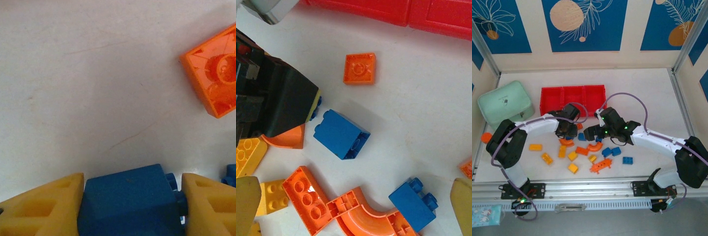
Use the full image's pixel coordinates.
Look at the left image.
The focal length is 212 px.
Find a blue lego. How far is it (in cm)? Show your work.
Location: (127, 203)
Endpoints: (83, 199), (185, 199)
Apparent size = 185 − 83 = 102 px
Real size ≈ 4.1 cm
Distance = focal length × real size / apparent size = 212 × 4.1 / 102 = 8.5 cm
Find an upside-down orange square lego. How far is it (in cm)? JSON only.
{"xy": [230, 67], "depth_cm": 9.3}
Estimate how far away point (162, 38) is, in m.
0.10
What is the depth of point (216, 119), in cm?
10.5
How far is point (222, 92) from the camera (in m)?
0.10
